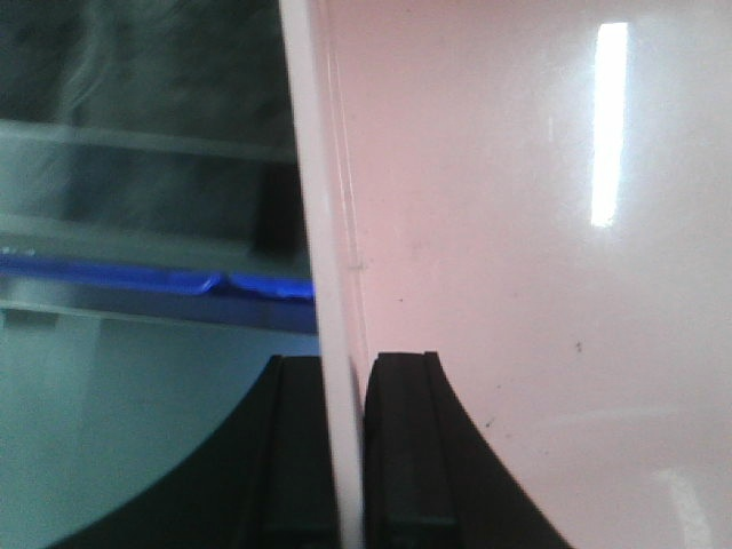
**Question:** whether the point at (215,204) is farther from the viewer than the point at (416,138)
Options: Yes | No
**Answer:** Yes

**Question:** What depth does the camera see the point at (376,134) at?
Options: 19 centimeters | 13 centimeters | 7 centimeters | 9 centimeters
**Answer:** 19 centimeters

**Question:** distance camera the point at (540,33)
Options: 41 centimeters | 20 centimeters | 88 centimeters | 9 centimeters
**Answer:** 20 centimeters

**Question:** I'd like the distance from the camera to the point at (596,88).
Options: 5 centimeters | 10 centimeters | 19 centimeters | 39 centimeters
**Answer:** 19 centimeters

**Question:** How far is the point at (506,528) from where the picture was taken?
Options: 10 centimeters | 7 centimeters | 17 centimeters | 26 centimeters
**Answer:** 7 centimeters

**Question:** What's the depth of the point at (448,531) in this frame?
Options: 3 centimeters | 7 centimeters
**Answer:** 7 centimeters

